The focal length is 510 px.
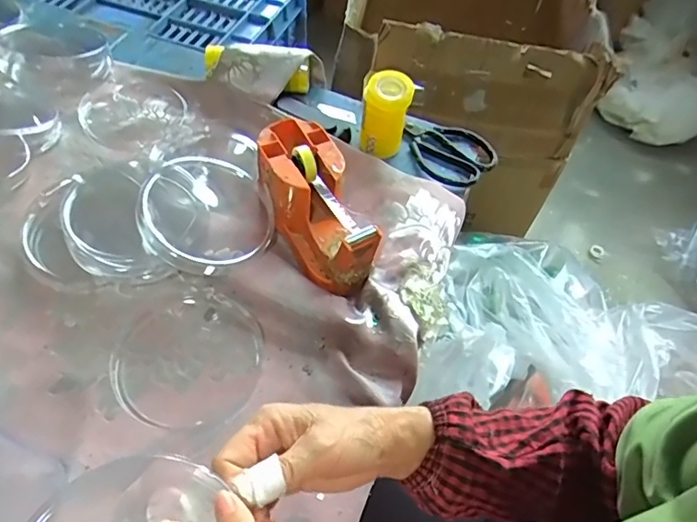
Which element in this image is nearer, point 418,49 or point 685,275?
point 418,49

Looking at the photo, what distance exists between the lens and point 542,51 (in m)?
0.914

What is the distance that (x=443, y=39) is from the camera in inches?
37.18

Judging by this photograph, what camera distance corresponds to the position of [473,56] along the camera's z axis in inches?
37.42

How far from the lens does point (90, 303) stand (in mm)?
487

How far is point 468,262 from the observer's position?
90.6 centimetres

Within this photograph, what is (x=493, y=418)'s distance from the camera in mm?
348

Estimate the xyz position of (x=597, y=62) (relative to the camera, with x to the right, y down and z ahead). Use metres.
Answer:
(0.466, -0.373, 0.955)

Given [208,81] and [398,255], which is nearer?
[398,255]

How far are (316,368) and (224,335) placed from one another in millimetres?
92

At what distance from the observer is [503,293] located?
2.930 feet

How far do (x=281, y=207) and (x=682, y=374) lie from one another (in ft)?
3.379

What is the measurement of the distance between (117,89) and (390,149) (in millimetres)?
379

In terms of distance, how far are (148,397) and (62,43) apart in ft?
1.801

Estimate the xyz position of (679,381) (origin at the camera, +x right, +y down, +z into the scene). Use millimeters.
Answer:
(712, 260, 1095)

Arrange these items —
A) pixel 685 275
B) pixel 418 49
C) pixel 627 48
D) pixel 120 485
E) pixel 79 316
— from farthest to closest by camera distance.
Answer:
pixel 627 48
pixel 685 275
pixel 418 49
pixel 79 316
pixel 120 485

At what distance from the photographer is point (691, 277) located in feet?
4.673

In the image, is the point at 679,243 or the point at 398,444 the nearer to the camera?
the point at 398,444

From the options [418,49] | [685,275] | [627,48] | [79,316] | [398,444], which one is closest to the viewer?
[398,444]

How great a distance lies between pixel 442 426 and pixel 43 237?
1.380 ft

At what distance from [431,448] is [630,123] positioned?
187.7 centimetres

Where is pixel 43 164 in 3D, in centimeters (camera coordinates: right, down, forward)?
(-35.2, -11.2, 58.8)

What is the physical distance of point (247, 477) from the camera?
0.270 m
